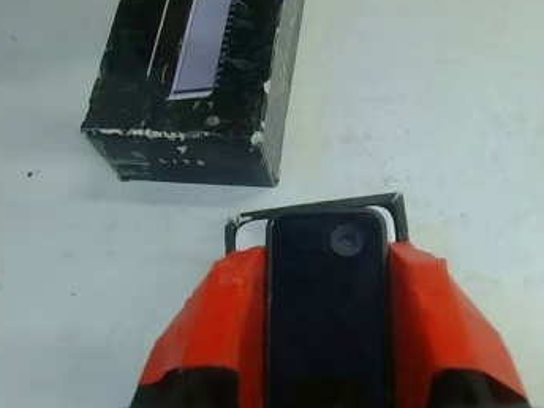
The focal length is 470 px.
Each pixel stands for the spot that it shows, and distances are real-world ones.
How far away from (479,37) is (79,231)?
151 millimetres

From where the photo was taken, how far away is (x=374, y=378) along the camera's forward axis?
97mm

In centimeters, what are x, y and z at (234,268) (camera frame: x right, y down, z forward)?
(-0.8, 1.4, 10.2)

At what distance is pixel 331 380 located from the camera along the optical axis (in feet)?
0.323

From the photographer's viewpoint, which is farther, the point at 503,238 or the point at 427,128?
the point at 427,128

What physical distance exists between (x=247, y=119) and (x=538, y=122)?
3.67 inches

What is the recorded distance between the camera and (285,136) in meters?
0.166

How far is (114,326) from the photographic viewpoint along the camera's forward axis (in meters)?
0.144

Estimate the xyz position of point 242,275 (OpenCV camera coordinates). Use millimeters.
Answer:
(-6, 15, 99)

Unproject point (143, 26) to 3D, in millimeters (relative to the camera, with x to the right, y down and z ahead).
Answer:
(-39, -53, 164)

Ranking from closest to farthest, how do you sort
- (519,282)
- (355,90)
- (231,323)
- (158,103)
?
(231,323)
(519,282)
(158,103)
(355,90)

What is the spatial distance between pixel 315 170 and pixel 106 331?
82 mm

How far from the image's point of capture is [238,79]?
0.483ft

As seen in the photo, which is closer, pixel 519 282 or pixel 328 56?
pixel 519 282

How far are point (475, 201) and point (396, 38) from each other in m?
0.069

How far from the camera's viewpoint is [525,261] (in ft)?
0.429

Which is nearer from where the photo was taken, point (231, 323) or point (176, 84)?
point (231, 323)

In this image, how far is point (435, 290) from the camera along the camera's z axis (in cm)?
8.8

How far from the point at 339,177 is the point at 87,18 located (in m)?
0.123

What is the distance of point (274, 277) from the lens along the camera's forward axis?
0.361ft

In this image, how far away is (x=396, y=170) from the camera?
15.3cm

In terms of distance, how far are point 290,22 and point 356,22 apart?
0.029 m

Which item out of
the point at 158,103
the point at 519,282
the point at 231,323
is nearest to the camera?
the point at 231,323
